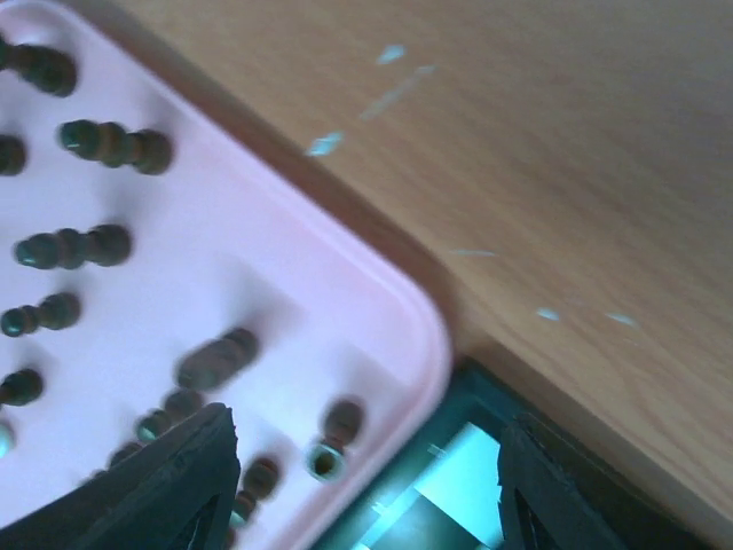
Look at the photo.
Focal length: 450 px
[request] Give the horizontal offset in the image from the fingertips to the pawn located at (x=105, y=142).
(a) right by 85mm
(b) left by 85mm
[reply] (b) left by 85mm
[request] from the fingertips, is the pink tray located at (x=235, y=249) under 80mm away
(a) No
(b) Yes
[reply] (a) No
[request] Along the direction of approach, how far does the pawn located at (x=105, y=142) lie ahead of the tips?
(a) 143mm
(b) 568mm
(c) 72mm
(d) 285mm
[reply] (c) 72mm
[request] How far vertically does the pawn located at (x=105, y=142) sit from the gripper's forward line, in the gripper's own frame?
(a) up by 48mm
(b) down by 48mm
[reply] (a) up by 48mm
